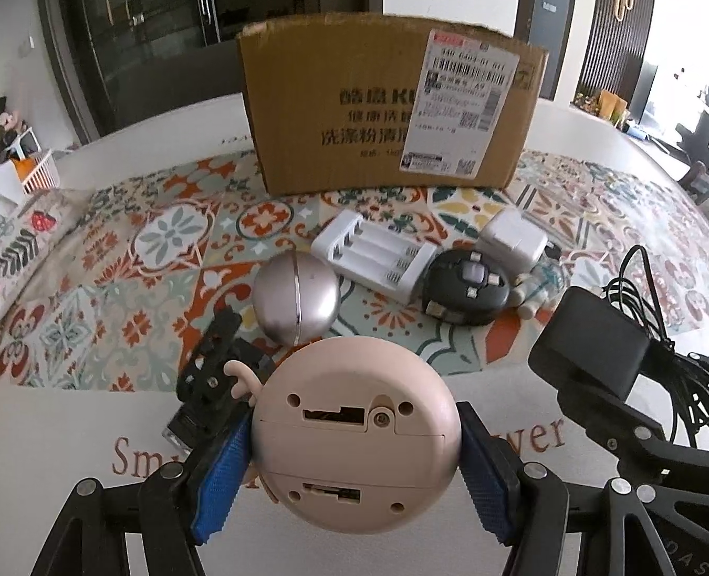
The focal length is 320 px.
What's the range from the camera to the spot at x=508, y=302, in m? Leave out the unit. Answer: 0.201
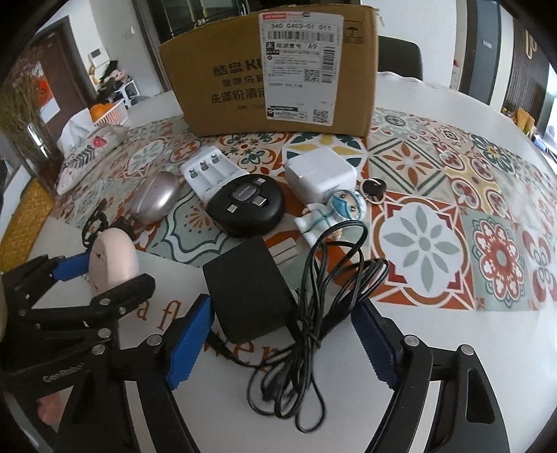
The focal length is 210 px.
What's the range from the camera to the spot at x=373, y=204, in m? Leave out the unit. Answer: 0.163
